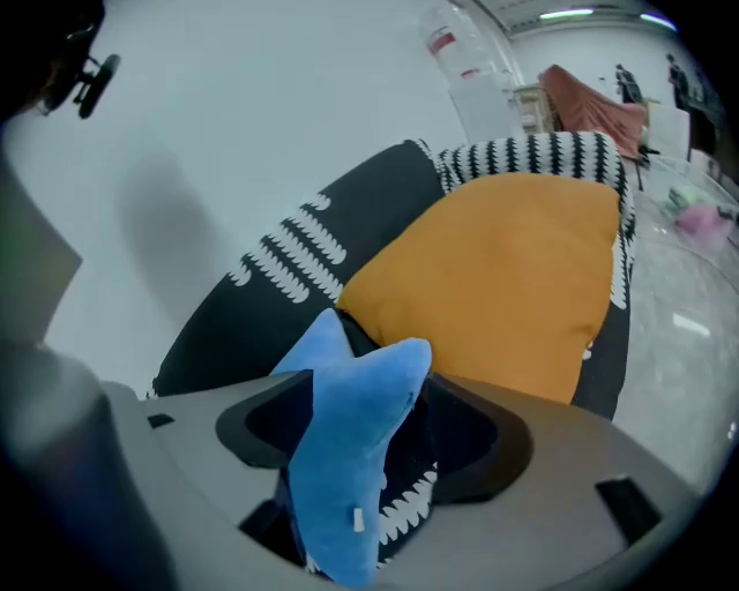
Is the surface at <333, 159> less than 1 metre away from where the picture was taken? Reply YES or NO. -> YES
Determine the distance from the surface at <363, 260> to the surface at <344, 272>. -> 0.060 metres
Report the depth value at the surface at <478, 149>. -> 0.415 metres
